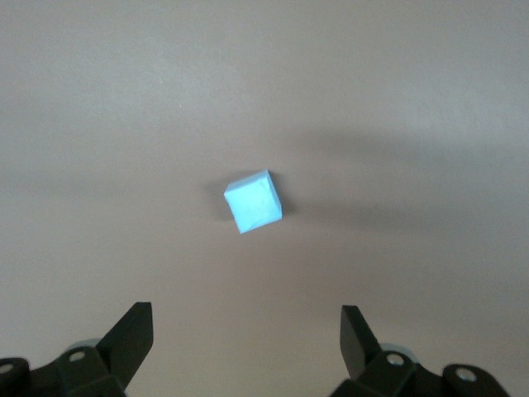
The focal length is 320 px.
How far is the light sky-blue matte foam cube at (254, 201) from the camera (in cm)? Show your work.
Actual span ≈ 6.3 cm
Edges: (232, 210), (276, 193)
Span in the image = √((276 − 232)² + (210 − 193)²) = 47 px
Depth = focal length × actual span ÷ span in the image = 320 × 6.3 ÷ 47 = 42.9 cm
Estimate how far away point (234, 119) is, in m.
0.446
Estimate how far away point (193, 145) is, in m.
0.455
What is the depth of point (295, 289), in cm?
50.8
